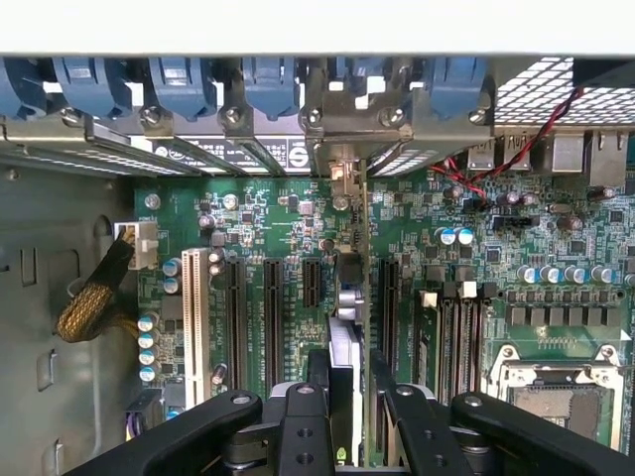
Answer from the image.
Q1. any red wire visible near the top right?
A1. yes, there is

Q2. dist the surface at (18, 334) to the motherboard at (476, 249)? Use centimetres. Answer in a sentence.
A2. The 3D distance between the surface at (18, 334) and the motherboard at (476, 249) comes to 20.8 cm.

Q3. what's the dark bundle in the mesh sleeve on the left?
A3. a power cable

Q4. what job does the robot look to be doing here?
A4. It seems to be inserting or removing an expansion card inside an open computer.

